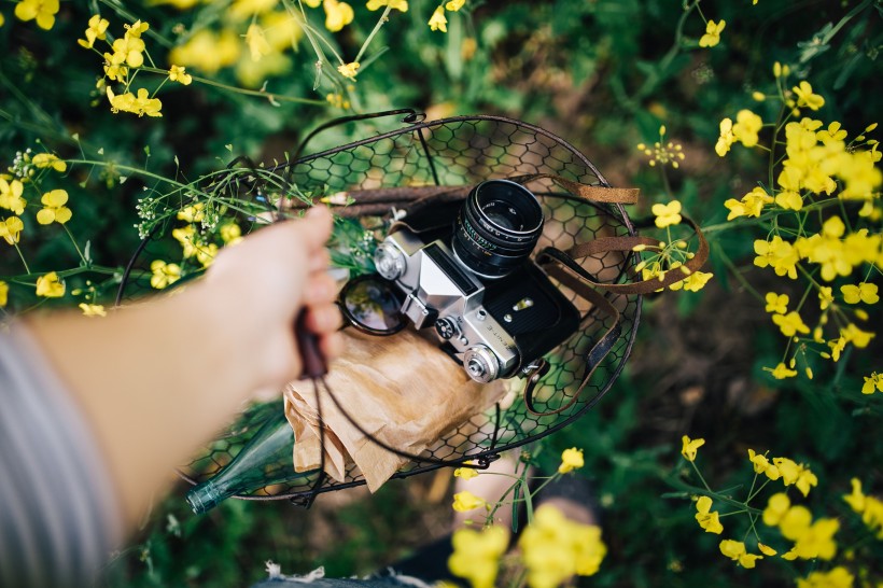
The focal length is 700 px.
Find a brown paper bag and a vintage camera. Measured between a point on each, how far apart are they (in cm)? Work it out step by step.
Brown paper bag: at (382, 404), depth: about 48.5 cm
Vintage camera: at (482, 283), depth: about 51.5 cm
Difference across the image: about 11.0 cm
Depth difference = 51.5 - 48.5 = 3.0 cm
Straight-line distance = sqrt(difference across the image^2 + depth difference^2) = sqrt(11.0^2 + 3.0^2) = 11.4 cm
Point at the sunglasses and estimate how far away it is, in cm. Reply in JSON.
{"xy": [373, 305], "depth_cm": 53.5}
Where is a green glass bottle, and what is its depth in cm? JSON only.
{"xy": [250, 466], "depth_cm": 52.9}
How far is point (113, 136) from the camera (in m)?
0.792
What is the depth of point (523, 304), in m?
0.527
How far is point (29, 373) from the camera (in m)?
0.326
